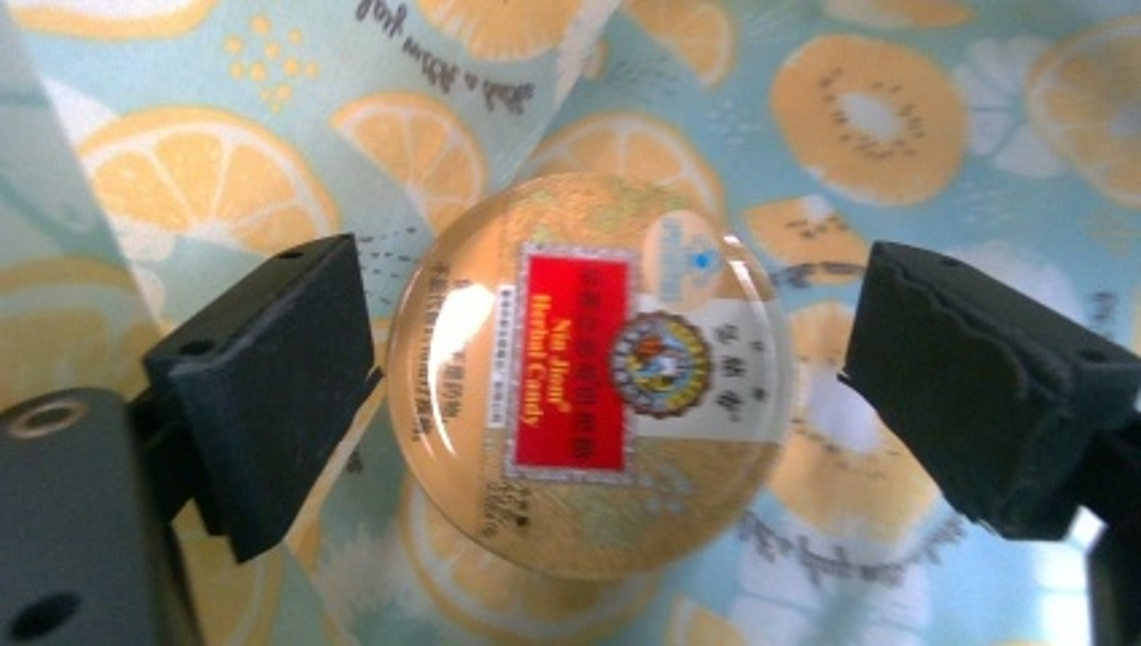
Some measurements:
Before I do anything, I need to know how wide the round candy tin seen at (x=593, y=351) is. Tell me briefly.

Maybe 0.068 meters.

